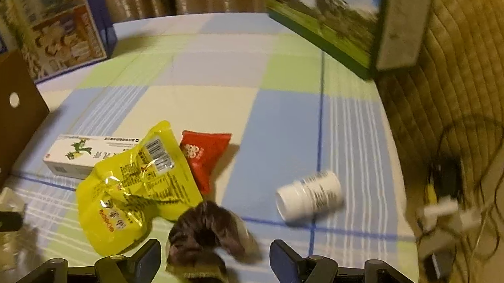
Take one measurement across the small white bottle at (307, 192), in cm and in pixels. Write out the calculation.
Actual span ≈ 2.7 cm
Edge pixels: (302, 178), (315, 213)
Span in pixels = √((315 − 302)² + (213 − 178)²) = 37 px
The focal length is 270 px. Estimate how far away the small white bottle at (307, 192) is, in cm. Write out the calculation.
Distance = focal length × actual span ÷ span in pixels = 270 × 2.7 ÷ 37 = 19.7 cm
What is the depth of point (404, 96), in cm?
42.9
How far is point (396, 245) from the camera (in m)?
0.176
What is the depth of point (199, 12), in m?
1.318
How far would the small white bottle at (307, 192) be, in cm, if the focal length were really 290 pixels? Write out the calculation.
Distance = focal length × actual span ÷ span in pixels = 290 × 2.7 ÷ 37 = 21.2 cm
